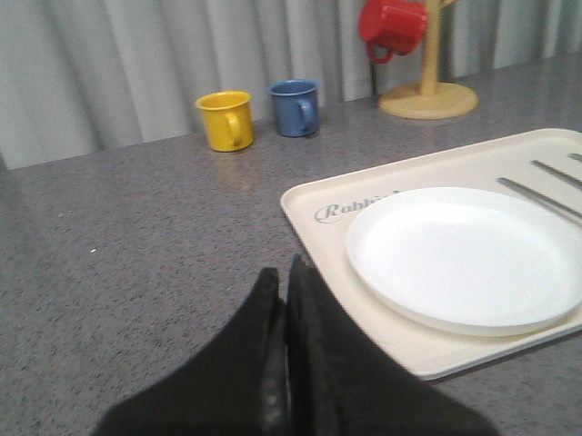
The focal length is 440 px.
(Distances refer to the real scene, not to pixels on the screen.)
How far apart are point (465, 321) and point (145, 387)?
22.4 centimetres

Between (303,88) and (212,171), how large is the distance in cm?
19.7

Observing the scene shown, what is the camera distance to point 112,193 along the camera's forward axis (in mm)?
566

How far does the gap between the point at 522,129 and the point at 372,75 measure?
27.9 cm

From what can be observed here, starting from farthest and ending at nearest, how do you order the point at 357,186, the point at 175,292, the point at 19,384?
the point at 357,186
the point at 175,292
the point at 19,384

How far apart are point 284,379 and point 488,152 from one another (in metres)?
0.53

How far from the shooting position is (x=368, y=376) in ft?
0.22

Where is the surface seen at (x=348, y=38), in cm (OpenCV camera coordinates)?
(9.4, -26.2, 73.5)

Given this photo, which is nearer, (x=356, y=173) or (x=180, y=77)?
(x=356, y=173)

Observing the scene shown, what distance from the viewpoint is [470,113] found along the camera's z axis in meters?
0.67

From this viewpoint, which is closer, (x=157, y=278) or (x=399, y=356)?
(x=399, y=356)

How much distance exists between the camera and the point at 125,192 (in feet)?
1.85

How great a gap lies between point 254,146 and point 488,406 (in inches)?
18.32

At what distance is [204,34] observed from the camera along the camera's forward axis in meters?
0.67

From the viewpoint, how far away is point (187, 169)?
60.4cm

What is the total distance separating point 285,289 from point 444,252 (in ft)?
0.46

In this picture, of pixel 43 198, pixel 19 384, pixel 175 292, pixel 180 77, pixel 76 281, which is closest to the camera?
pixel 19 384

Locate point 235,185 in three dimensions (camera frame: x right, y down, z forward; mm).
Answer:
(-70, -15, 546)

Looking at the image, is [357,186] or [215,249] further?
[357,186]

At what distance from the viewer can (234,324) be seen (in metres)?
0.09

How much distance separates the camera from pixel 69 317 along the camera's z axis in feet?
1.21

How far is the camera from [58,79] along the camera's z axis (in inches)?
24.79

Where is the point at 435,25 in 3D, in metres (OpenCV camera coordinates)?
(0.213, -0.256, 0.668)
